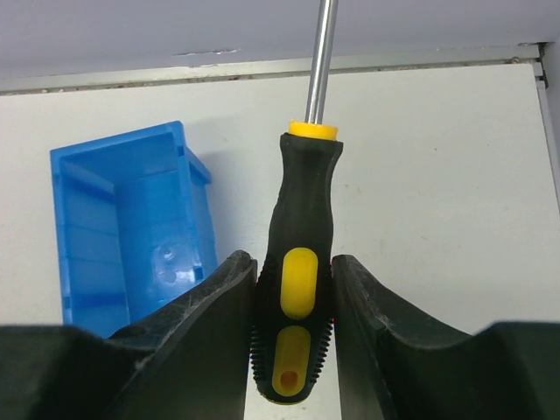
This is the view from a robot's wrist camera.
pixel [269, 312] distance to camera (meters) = 0.127
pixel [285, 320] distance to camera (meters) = 0.126
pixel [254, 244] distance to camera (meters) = 0.504
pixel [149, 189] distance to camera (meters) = 0.531
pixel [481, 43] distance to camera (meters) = 0.525
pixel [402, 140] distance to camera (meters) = 0.511
